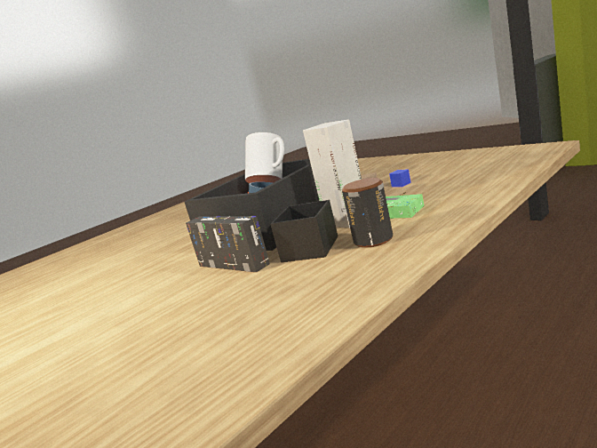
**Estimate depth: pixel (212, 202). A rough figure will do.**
Approximately 101 cm.

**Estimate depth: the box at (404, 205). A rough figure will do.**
Approximately 95 cm.

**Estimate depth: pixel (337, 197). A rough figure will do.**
Approximately 98 cm.

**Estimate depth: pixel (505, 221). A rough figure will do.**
Approximately 249 cm.

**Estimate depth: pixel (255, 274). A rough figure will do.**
Approximately 87 cm.

